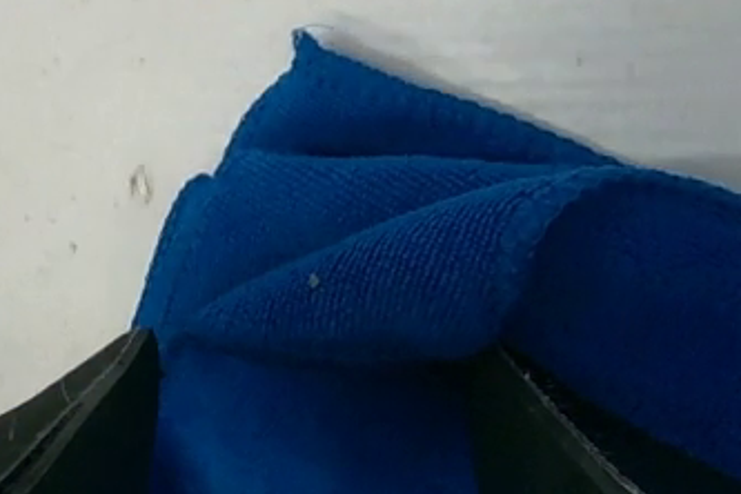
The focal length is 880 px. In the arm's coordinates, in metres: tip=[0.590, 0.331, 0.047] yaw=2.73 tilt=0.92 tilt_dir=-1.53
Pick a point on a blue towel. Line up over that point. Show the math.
Blue towel: at (381, 230)
Spot straight below the gripper: (310, 355)
Gap right in the picture ≈ 0.013 m
Gap up in the picture ≈ 0.021 m
Picture right, in the arm's axes = (cos(yaw), sin(yaw)) = (cos(2.73), sin(2.73)) = (-0.916, 0.400)
Picture up, in the arm's axes = (-sin(yaw), cos(yaw)) = (-0.400, -0.916)
Move = gap right × picture right + gap up × picture up = 0.013 × (-0.916, 0.400) + 0.021 × (-0.400, -0.916) = (-0.020, -0.014) m
New position = tip + move = (0.590, 0.331) + (-0.020, -0.014) = (0.570, 0.317) m
Length of the move = √((-0.020)² + (-0.014)²) = 0.024 m
Lined up to begin with (within 0.02 m)? 0.024 ≥ 0.02, so no
